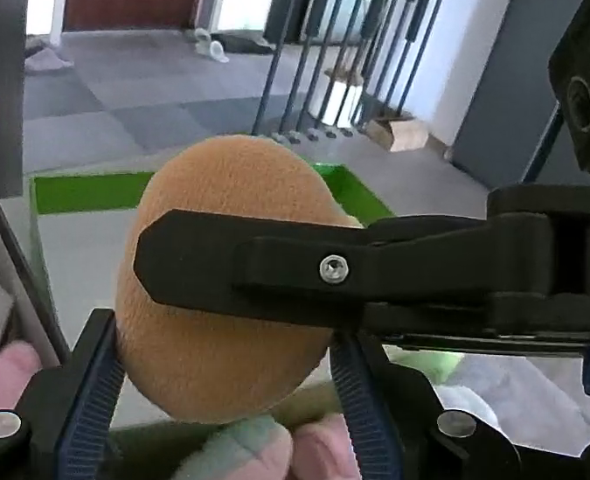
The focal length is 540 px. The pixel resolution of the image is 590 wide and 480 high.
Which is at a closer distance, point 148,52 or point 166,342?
point 166,342

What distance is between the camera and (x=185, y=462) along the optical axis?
239 mm

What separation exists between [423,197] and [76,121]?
142.3 cm

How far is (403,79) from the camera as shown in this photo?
8.280 ft

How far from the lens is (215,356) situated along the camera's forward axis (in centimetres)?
9.9

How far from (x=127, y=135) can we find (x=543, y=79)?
1713 mm

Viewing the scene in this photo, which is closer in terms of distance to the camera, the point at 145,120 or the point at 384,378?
the point at 384,378

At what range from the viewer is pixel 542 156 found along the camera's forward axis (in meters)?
2.126

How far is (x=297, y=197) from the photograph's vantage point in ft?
0.336

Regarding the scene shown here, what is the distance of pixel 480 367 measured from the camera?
1.336 ft

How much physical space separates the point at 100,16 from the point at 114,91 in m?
0.746

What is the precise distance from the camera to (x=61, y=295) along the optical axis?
0.295 metres

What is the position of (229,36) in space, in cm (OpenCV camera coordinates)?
(-36.9, -118.4, 295.8)

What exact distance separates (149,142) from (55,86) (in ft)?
1.821

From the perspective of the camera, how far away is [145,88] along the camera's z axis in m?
2.252

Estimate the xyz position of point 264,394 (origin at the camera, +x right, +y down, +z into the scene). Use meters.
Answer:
(-0.005, 0.030, 0.102)

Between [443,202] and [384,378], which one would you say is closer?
[384,378]
